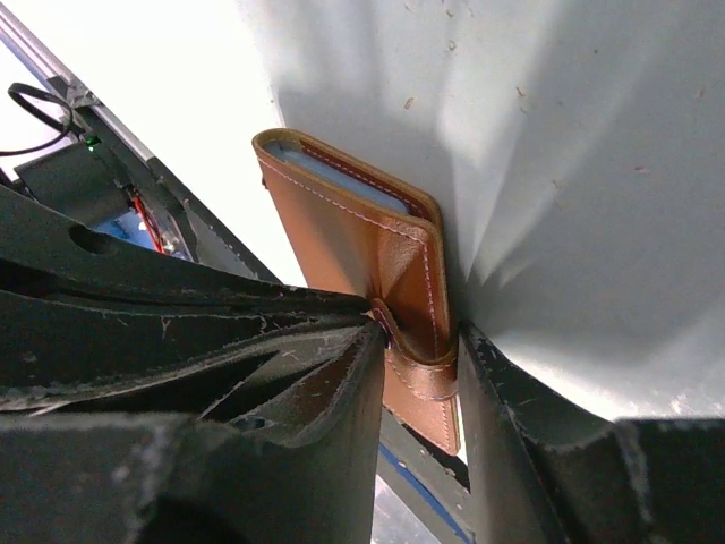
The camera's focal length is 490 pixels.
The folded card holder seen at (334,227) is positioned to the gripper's left.
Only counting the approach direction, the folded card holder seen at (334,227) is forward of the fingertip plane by 1.7 cm.
